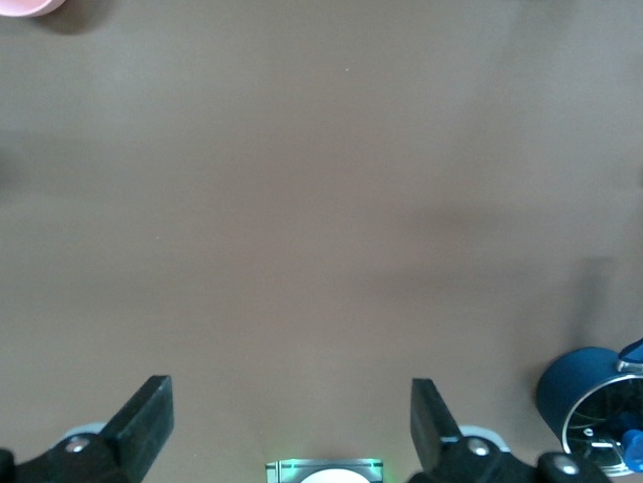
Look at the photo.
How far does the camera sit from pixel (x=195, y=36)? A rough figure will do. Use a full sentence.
From the lens, pixel (x=195, y=36) is about 49 cm away.
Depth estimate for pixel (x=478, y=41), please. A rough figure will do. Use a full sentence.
Seen from the camera, pixel (x=478, y=41) lies at a depth of 50 cm.
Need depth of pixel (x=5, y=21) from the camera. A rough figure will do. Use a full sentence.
Along the camera's viewing axis, pixel (x=5, y=21) is 48 cm out.
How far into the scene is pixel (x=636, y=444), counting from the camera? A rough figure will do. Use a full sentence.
The depth at pixel (x=636, y=444) is 53 cm.
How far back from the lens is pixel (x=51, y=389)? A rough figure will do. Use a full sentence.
Pixel (x=51, y=389) appears at a camera distance of 62 cm.
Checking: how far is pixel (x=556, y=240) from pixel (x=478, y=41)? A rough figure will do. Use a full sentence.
The actual distance between pixel (x=556, y=240) and pixel (x=478, y=41) is close to 29 cm.
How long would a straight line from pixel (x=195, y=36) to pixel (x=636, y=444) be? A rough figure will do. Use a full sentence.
Going straight from pixel (x=195, y=36) to pixel (x=636, y=444) covers 77 cm.
